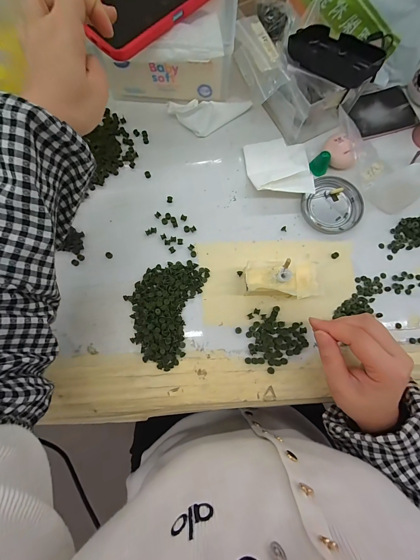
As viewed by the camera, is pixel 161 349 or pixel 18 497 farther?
pixel 161 349

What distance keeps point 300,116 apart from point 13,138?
0.997ft

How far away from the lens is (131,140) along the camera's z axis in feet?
1.192

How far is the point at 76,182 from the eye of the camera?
0.782 ft

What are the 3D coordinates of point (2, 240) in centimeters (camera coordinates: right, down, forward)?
(-15.3, -2.9, 18.9)

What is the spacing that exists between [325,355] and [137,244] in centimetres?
25.2

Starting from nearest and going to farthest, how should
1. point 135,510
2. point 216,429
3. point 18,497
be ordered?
point 18,497, point 135,510, point 216,429

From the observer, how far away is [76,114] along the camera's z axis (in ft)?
0.689

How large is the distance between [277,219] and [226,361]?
195 mm

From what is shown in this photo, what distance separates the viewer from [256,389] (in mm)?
298

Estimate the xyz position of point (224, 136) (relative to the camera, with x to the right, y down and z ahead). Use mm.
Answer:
(21, -205, 364)

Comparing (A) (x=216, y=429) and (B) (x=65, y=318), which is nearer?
(B) (x=65, y=318)

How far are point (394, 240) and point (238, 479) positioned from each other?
328 mm

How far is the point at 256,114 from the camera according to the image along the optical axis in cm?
36.8

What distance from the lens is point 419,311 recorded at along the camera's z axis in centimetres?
31.6

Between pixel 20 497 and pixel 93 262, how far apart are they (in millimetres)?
238

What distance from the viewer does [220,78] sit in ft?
1.118

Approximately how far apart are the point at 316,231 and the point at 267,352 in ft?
0.553

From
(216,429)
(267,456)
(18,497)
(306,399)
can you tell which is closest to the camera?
(18,497)

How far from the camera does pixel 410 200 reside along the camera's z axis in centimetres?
31.0

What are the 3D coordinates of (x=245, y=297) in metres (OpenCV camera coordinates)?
(0.044, 0.021, 0.320)

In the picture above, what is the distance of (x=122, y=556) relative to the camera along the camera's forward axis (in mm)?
145

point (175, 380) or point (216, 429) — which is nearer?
point (175, 380)
